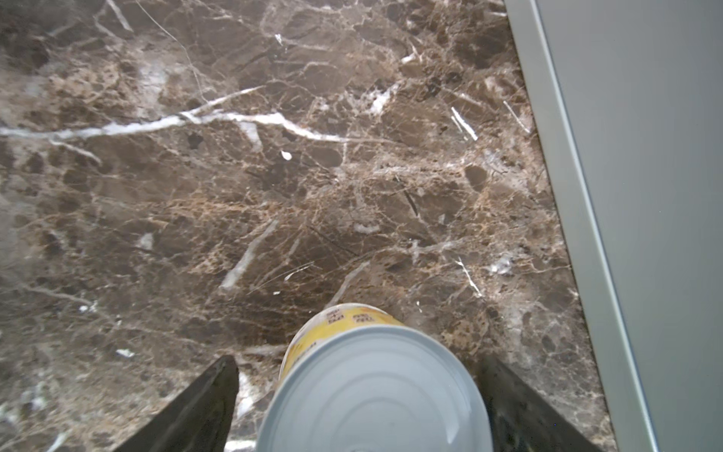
How far into the scene is the spot at pixel (647, 162), counting from the camera? Give it in metres. Answer in a sentence. Answer: The scene depth at the spot at pixel (647, 162) is 0.129 metres.
Distance from camera to the spot at pixel (332, 80): does it exceed 0.37 metres? Write 1 for yes and 0 for no. Answer: 0
What's the spatial distance between the marble floor at (272, 175) and the spot at pixel (576, 310)? Give it in metres. Answer in a sentence. Answer: The real-world distance between the marble floor at (272, 175) and the spot at pixel (576, 310) is approximately 0.206 metres.
